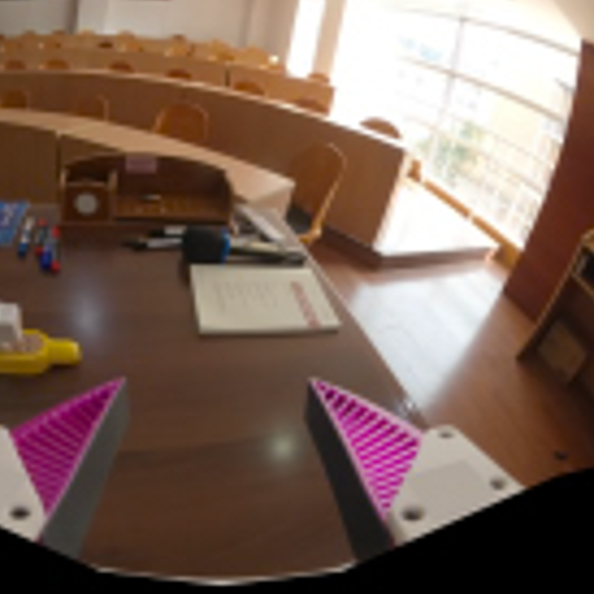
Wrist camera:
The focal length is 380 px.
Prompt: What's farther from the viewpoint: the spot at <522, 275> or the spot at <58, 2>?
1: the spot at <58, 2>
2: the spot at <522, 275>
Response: 1

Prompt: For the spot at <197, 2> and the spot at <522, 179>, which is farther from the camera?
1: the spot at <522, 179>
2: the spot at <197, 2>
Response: 2

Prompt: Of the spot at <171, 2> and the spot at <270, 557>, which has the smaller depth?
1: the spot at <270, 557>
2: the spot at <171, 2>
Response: 1

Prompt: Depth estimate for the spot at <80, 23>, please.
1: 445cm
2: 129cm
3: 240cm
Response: 1

